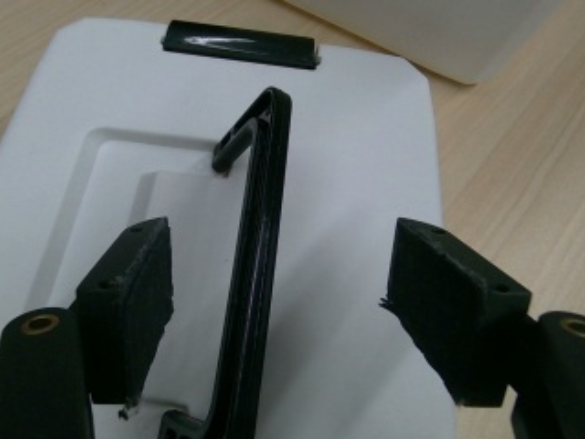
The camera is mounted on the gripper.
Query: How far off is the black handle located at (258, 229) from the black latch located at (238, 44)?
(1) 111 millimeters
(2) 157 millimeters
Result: (1) 111 millimeters
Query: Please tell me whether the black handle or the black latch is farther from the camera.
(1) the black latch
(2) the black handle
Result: (1) the black latch
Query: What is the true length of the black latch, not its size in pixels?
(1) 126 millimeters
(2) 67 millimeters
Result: (2) 67 millimeters
